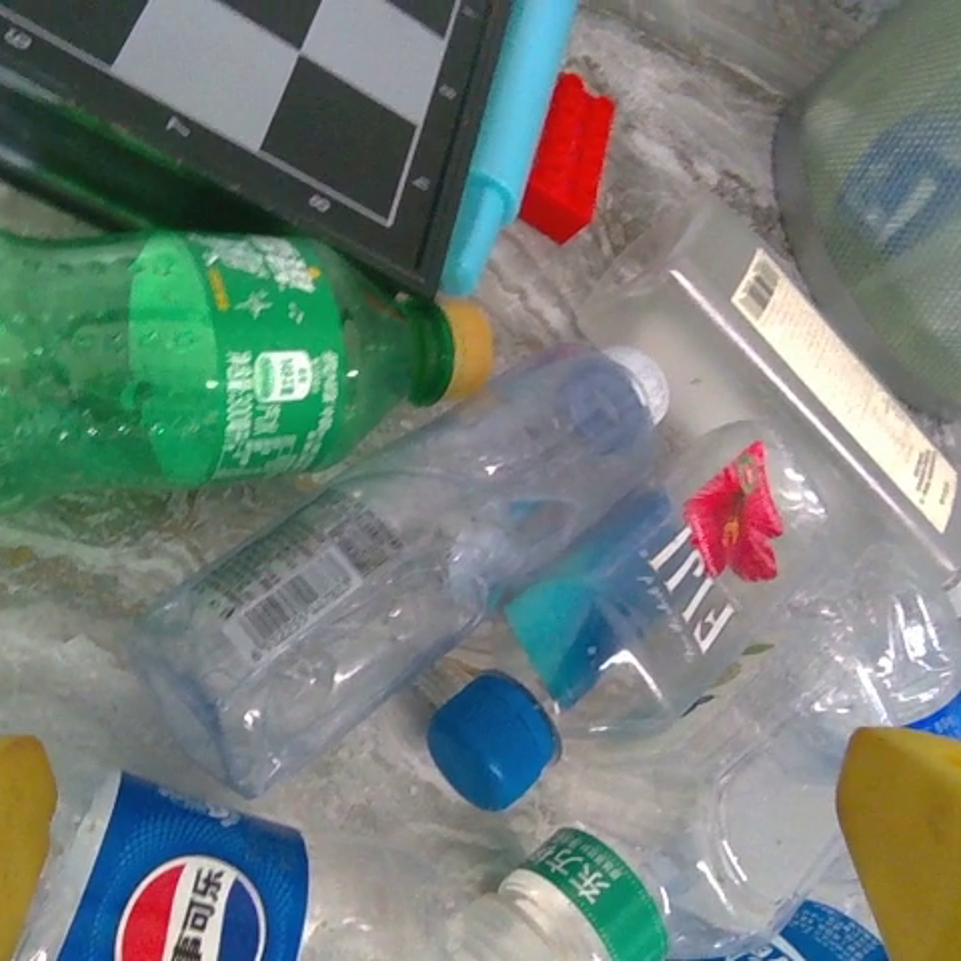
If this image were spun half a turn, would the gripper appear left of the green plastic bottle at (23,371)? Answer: Yes
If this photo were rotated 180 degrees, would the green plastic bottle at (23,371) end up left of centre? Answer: No
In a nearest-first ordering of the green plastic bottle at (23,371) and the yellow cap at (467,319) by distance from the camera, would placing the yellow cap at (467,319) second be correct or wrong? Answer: Correct
